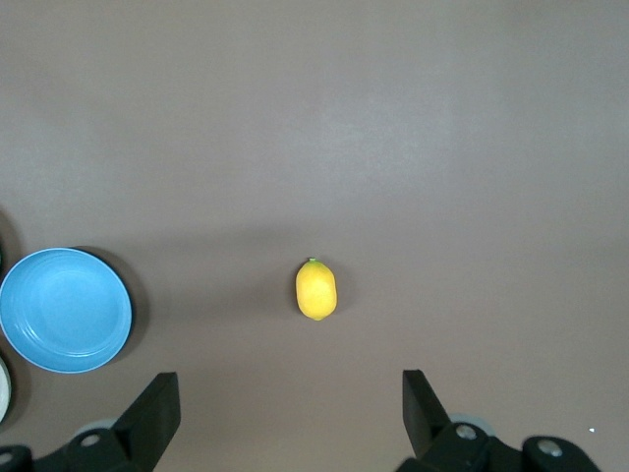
- How far does the camera sit from the point at column 136, row 248? Round it. Use a full sentence.
- The point at column 136, row 248 appears at a camera distance of 0.59 m.
- distance from camera to the point at column 174, row 203? Round it. Use a full sentence.
- The distance between the lens and the point at column 174, row 203 is 0.58 m.
- Guess how far the point at column 165, row 275 is from the lens. Round it. Use a full sentence.
- The picture puts the point at column 165, row 275 at a depth of 0.60 m.
